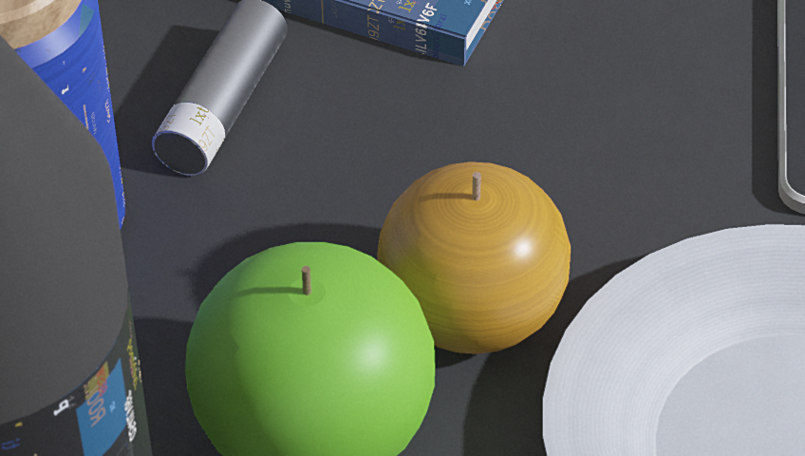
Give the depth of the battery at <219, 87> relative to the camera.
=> 78.1 cm
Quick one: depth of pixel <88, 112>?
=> 70.4 cm
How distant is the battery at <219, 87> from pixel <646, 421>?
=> 19.1 cm
